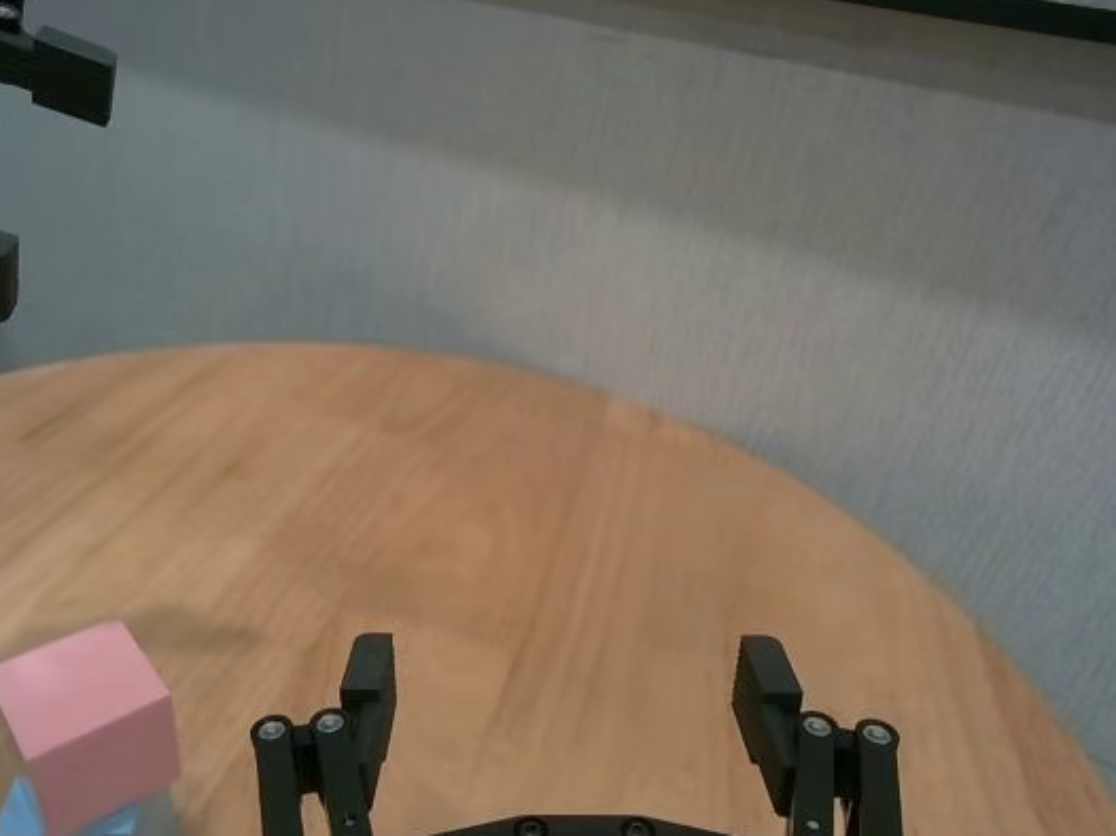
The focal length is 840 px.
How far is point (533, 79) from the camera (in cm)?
48.0
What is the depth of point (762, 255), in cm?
45.8
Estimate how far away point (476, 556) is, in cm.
38.2
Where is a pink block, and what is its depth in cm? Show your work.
Pixel: (83, 703)
Endpoints: (61, 640), (122, 805)
Size in the image = √((122 - 61)² + (805 - 640)²) = 176 px
True size ≈ 4.0 cm
Depth = focal length × true size / size in the image = 840 × 4.0 / 176 = 19.1 cm
